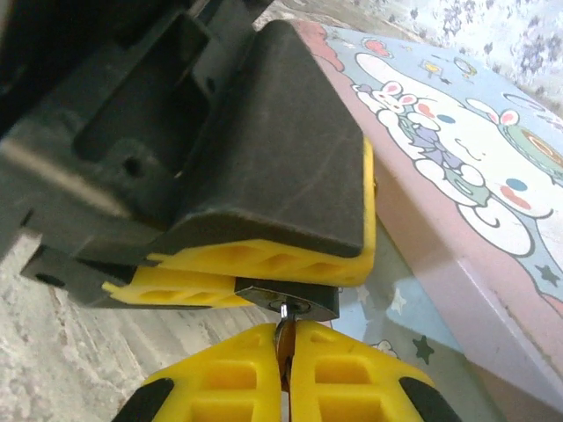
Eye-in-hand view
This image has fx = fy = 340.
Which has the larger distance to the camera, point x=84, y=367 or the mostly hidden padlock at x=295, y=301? point x=84, y=367
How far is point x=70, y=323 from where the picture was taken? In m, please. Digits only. 0.118
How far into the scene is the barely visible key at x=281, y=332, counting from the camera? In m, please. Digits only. 0.083
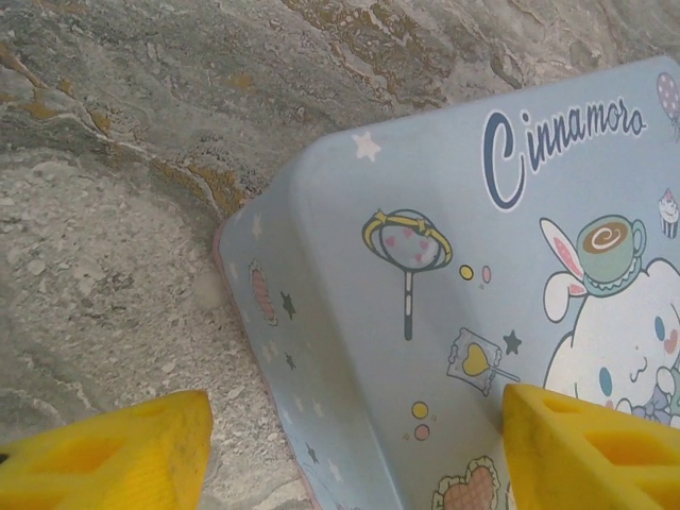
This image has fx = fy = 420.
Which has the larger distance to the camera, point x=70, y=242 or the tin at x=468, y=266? point x=70, y=242
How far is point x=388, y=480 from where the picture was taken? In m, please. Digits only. 0.080
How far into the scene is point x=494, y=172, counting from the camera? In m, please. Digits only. 0.097
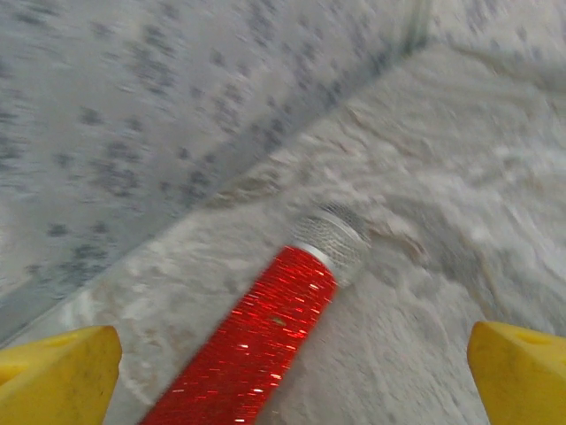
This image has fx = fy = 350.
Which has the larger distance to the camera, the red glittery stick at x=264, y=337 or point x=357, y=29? point x=357, y=29
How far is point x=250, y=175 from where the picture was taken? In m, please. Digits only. 0.301
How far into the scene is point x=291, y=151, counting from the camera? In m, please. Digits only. 0.322
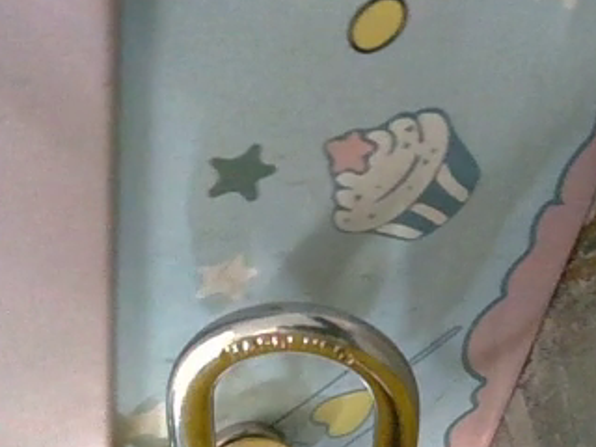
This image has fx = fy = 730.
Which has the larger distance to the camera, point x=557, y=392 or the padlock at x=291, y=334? point x=557, y=392
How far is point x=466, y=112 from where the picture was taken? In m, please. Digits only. 0.074
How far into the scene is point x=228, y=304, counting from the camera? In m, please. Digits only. 0.078
